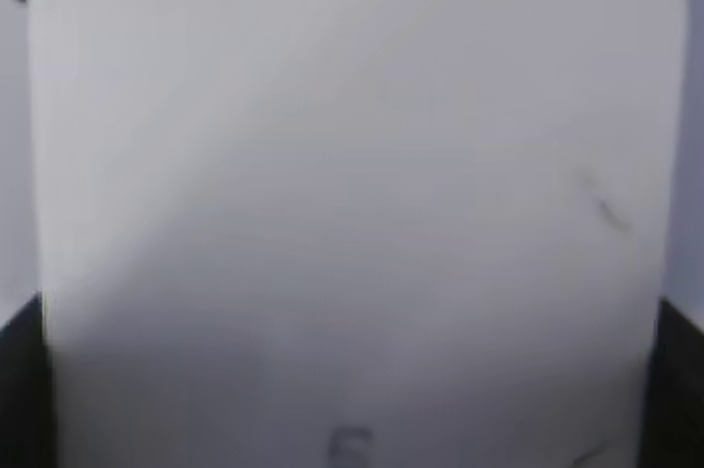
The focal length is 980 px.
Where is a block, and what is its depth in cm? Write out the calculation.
Location: (350, 238)
Edge pixels: (39, 253), (664, 253)
Span in the image = 664 - 39 = 625 px
Physical span ≈ 6.2 cm
Distance from the camera = focal length × physical span / span in the image = 980 × 6.2 / 625 = 9.7 cm
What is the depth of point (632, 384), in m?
0.101
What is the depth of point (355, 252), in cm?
9.7
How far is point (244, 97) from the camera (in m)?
0.094
